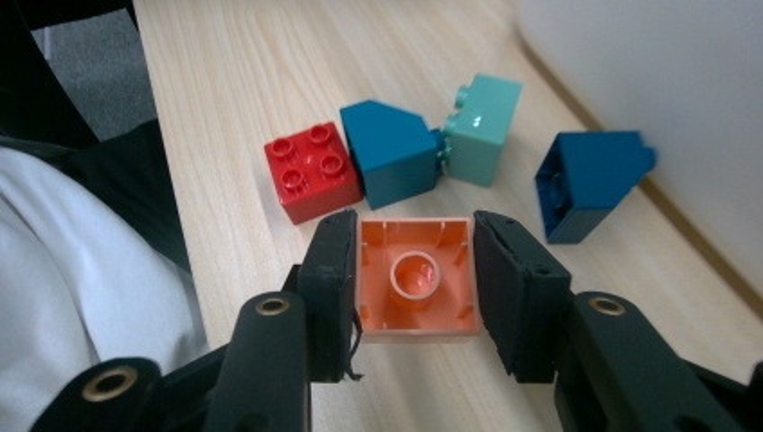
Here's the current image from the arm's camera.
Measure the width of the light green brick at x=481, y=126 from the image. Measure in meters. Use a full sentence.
Edge to edge, the light green brick at x=481, y=126 spans 0.022 meters.
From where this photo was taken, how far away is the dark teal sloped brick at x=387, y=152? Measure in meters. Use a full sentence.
The z-distance from the camera to the dark teal sloped brick at x=387, y=152 is 0.142 meters.
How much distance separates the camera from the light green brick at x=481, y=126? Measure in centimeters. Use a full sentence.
The camera is separated from the light green brick at x=481, y=126 by 14.4 centimeters.
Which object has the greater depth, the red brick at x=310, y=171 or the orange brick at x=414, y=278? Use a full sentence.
Of the red brick at x=310, y=171 and the orange brick at x=414, y=278, the more distant from the viewpoint is the red brick.
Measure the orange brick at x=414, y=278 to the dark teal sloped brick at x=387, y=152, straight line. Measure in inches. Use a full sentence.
The actual distance between the orange brick at x=414, y=278 and the dark teal sloped brick at x=387, y=152 is close to 2.1 inches.
